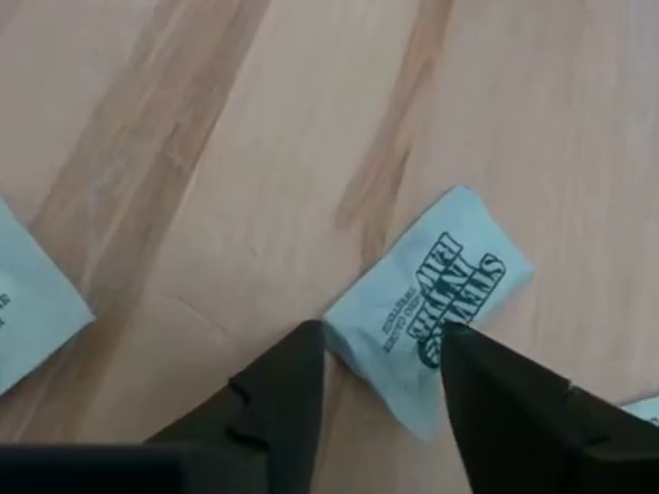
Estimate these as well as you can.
Seen from the camera, the spot at pixel 491,81 lies at a depth of 14.3 cm.
The spot at pixel 48,330 appears at a camera distance of 9.0 cm.
Judging by eye, the spot at pixel 28,243 is 9.1 cm from the camera.
Relative to the camera, the spot at pixel 555,98 sits at a depth of 15.1 cm.
From the viewpoint of this photo, the spot at pixel 586,83 is 15.8 cm away.
Along the camera's viewing axis, the spot at pixel 263,340 is 10.5 cm out.
